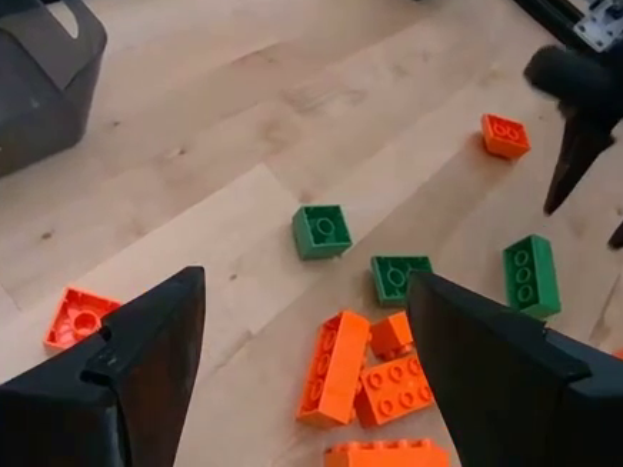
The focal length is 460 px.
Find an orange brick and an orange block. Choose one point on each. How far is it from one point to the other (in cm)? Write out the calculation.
Orange brick: at (395, 394), depth ≈ 28.5 cm
Orange block: at (332, 383), depth ≈ 26.3 cm
Gap in the image plane ≈ 4.5 cm
Depth gap = 28.5 - 26.3 = 2.2 cm
Total distance = sqrt(gap in the image plane^2 + depth gap^2) = sqrt(4.5^2 + 2.2^2) = 5.0 cm
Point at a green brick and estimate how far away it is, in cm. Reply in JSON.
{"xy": [532, 287], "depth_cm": 35.9}
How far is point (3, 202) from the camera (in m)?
0.283
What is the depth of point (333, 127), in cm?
40.9
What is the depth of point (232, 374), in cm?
27.9
